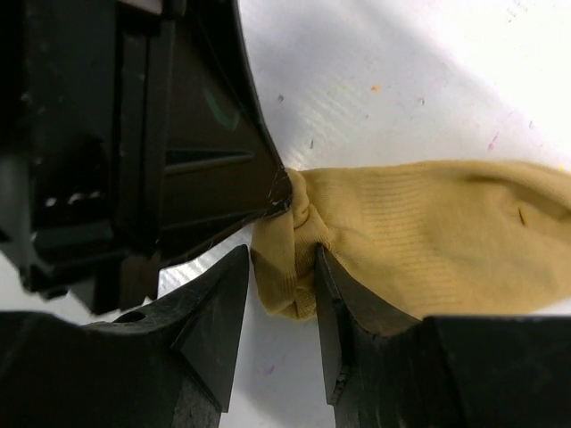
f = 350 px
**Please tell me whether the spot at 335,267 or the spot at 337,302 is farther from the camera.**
the spot at 335,267

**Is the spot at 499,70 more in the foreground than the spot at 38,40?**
nope

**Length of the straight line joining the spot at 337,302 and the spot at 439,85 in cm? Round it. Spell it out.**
twelve centimetres

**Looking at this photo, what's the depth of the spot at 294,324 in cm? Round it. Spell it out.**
fifteen centimetres

